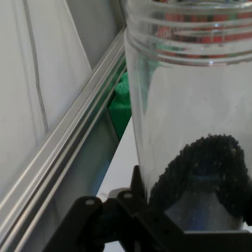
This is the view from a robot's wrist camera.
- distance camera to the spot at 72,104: 76.2 cm.
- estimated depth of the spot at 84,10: 87.8 cm.
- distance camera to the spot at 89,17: 90.4 cm.
